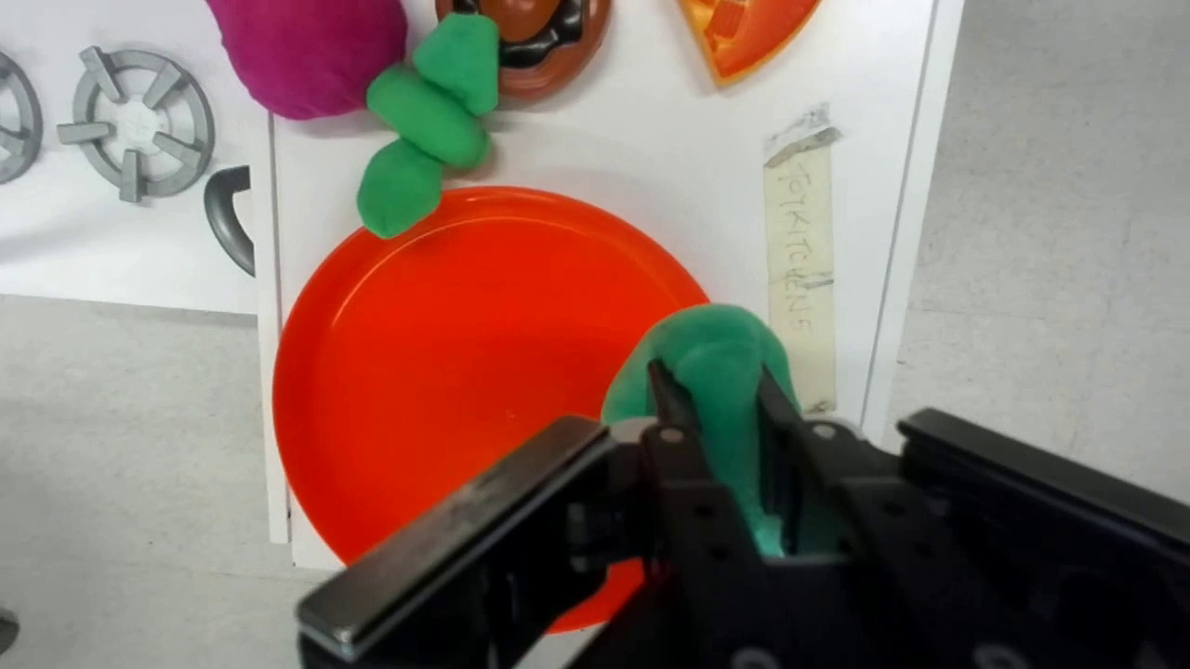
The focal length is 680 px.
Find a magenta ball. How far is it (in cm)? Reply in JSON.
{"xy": [311, 47], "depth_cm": 21.6}
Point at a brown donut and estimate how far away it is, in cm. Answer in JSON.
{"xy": [551, 29], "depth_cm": 22.7}
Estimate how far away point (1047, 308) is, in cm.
107.6
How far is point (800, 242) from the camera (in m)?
0.26
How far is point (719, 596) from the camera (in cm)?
7.9
